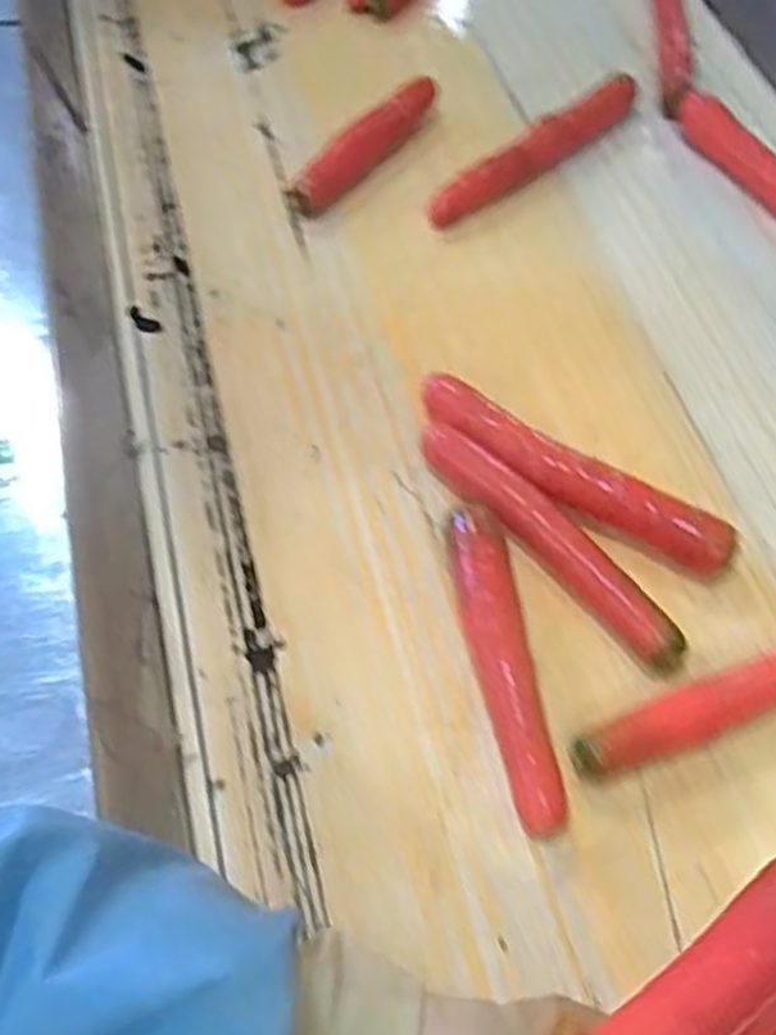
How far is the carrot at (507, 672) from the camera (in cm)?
54.9
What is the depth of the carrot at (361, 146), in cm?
81.3
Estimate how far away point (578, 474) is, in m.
0.604
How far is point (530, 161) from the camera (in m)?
0.798
